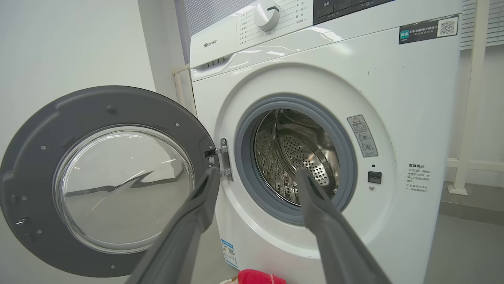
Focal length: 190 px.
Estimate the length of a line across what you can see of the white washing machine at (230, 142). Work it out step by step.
Real size ~ 79.4 cm
Edges: (230, 15), (230, 264)
Apparent size = 264 - 15 = 249 px
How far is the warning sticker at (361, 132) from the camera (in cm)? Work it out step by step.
Real size ~ 7.9 cm
Edges: (354, 116), (372, 156)
Apparent size = sqrt((372 - 354)**2 + (156 - 116)**2) = 44 px
Depth = focal length * real size / apparent size = 190 * 7.9 / 44 = 34.1 cm
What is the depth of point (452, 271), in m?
0.617
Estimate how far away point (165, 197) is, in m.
0.491
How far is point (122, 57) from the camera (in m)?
1.453
